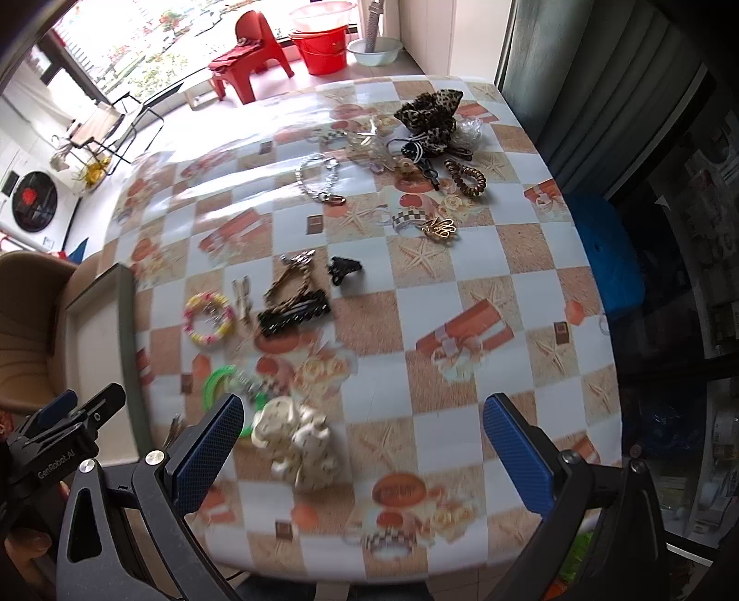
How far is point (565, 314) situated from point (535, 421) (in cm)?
12.5

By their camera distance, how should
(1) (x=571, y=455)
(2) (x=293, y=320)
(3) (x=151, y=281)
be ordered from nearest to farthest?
(1) (x=571, y=455)
(2) (x=293, y=320)
(3) (x=151, y=281)

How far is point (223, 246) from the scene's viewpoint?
1.074ft

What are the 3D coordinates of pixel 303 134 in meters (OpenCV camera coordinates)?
(-0.088, -0.272, 0.357)

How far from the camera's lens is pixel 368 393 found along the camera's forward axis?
269 mm

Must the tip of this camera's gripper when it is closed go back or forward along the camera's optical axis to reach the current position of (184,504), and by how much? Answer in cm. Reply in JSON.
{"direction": "back", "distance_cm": 6.8}

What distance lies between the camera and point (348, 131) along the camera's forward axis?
1.147 feet

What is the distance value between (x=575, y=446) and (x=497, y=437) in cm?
24.5

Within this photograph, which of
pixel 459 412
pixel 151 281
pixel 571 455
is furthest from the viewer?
pixel 151 281

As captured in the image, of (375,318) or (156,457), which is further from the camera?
(375,318)

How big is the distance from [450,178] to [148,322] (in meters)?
0.451

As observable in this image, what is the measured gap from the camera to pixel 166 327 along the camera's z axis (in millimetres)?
310

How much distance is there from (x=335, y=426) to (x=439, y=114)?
0.402 meters

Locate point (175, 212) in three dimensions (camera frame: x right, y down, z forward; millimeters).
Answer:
(-295, -163, 356)

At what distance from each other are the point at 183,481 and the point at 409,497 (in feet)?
0.785

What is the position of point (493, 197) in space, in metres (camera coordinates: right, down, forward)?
(0.165, -0.148, 0.307)

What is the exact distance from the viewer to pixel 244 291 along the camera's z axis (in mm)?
309

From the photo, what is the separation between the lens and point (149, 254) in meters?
0.344

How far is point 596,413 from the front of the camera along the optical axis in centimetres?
23.0

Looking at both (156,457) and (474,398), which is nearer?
(156,457)

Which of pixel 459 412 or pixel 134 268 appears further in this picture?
pixel 134 268

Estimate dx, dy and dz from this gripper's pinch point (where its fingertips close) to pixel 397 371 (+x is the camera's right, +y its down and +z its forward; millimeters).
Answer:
(34, 18, 142)

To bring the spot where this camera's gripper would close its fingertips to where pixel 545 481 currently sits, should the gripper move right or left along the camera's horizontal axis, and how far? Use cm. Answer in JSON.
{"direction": "right", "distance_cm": 5.2}

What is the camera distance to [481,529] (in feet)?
0.709

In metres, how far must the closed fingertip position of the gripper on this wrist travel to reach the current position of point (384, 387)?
0.145

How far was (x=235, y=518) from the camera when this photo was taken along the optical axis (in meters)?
0.242

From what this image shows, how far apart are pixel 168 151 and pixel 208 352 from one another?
1.423ft
